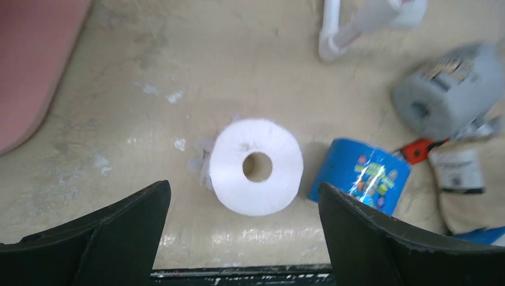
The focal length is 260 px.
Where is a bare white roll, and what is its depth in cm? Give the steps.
Location: (253, 193)
Opposite edges: (256, 118), (256, 215)
Apparent size = 215 - 118 = 97 px
True size ≈ 11.0 cm
Depth = focal length · true size / apparent size = 260 · 11.0 / 97 = 29.5 cm
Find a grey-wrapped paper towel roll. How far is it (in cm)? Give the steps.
Location: (451, 92)
Opposite edges: (433, 61), (472, 120)
Apparent size = √((472 - 433)² + (120 - 61)²) = 71 px
True size ≈ 10.5 cm
Depth = focal length · true size / apparent size = 260 · 10.5 / 71 = 38.5 cm
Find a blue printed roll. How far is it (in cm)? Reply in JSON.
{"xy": [360, 168], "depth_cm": 32.3}
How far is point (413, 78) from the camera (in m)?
0.391
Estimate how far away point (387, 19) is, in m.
0.275
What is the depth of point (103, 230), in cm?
8.2
